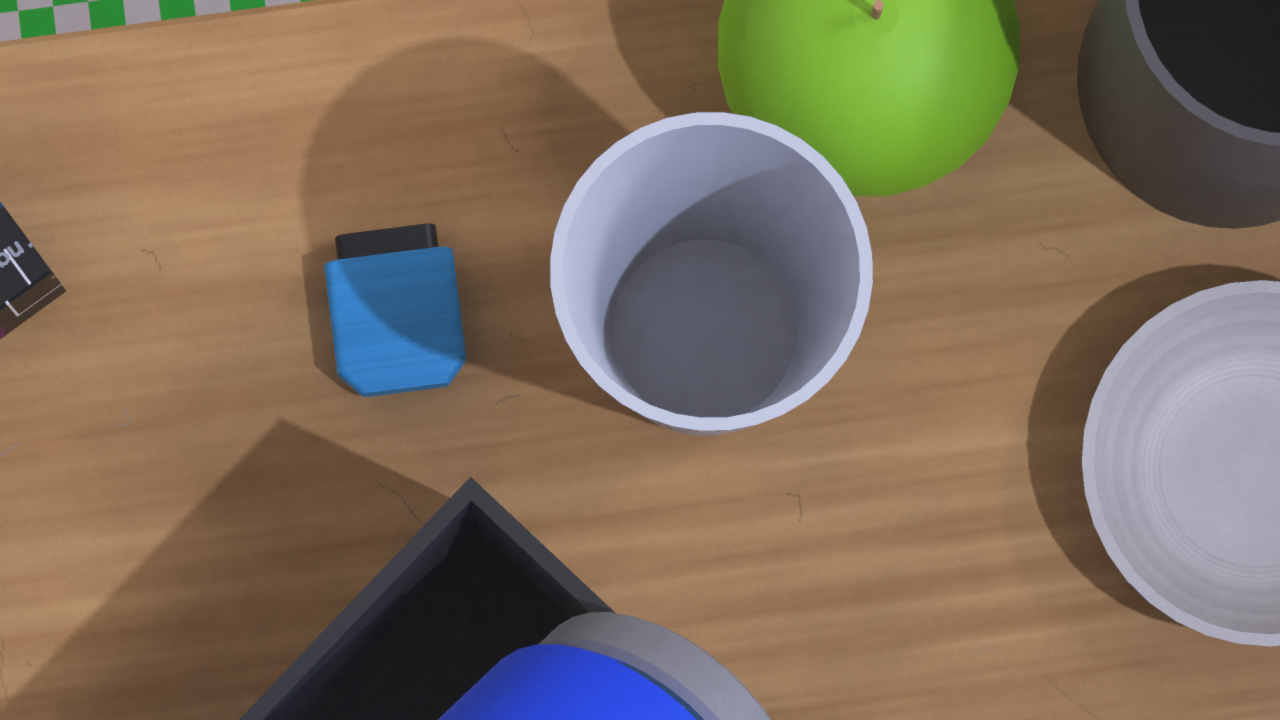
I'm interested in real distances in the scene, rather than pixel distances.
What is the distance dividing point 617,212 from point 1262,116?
17.8cm

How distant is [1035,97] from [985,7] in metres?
0.063

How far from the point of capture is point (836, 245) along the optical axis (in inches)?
42.81

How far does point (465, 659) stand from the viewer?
3.754 ft

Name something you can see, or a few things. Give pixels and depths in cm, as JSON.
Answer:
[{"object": "cup", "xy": [711, 272], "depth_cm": 115.7}]

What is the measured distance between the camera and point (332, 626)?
3.520 feet

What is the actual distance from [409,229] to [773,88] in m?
0.106

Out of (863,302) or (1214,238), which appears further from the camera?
(1214,238)

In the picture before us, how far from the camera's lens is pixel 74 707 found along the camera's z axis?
3.756 ft

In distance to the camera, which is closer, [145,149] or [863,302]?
[863,302]

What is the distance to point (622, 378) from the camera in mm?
1137

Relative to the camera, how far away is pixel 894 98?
1102 mm

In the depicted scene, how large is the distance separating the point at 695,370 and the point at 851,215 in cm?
10.2

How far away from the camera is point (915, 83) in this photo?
1.102m

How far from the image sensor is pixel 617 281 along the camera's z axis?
1.147 meters

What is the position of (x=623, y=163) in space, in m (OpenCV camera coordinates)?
(-0.004, -0.046, 1.074)

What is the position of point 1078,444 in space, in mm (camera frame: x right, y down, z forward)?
(111, 21, 1156)
